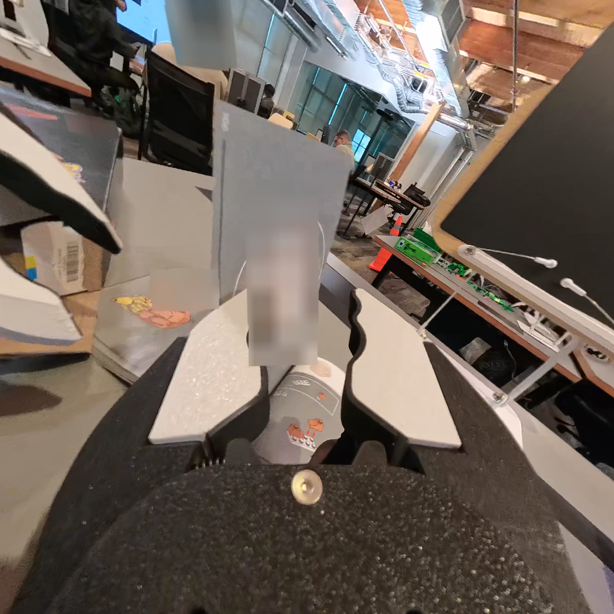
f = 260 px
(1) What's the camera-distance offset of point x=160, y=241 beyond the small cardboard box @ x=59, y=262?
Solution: 14.4 cm
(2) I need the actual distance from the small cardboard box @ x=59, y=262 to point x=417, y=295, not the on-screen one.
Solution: 366.3 cm
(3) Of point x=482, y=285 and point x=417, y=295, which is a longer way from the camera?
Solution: point x=417, y=295
